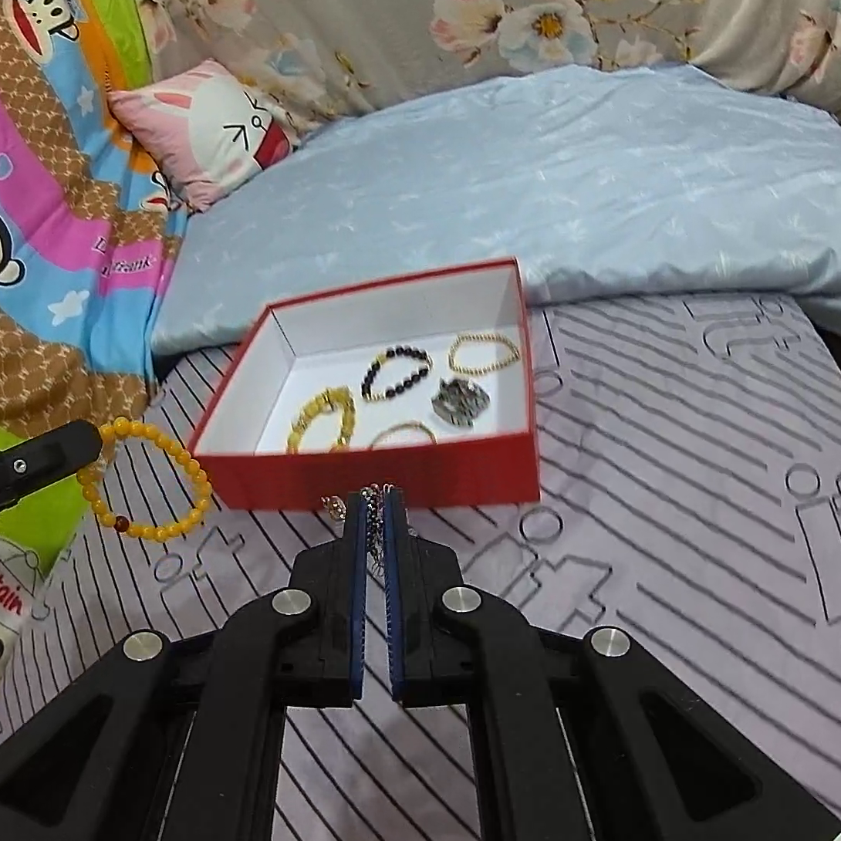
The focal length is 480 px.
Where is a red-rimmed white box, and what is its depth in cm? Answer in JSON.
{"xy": [315, 342], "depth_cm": 45.6}
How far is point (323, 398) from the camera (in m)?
0.403
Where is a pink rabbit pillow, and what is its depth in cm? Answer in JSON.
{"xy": [207, 130], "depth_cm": 86.5}
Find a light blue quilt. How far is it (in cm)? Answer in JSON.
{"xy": [632, 179], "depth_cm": 47.1}
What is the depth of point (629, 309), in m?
0.365
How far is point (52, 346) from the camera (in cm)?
50.5
